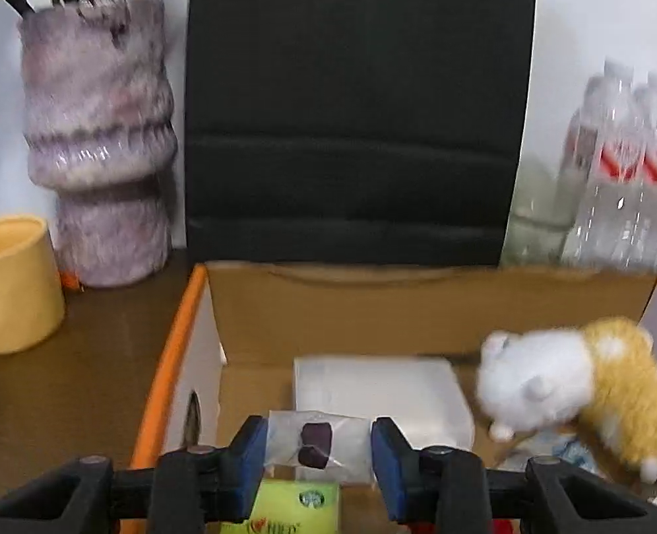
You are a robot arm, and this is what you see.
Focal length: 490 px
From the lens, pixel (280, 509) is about 7.4 in away.
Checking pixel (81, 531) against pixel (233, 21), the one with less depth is pixel (81, 531).
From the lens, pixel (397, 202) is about 14.9 in away.
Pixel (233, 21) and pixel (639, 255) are 19.5 in apart.
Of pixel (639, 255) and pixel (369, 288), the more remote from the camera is pixel (639, 255).
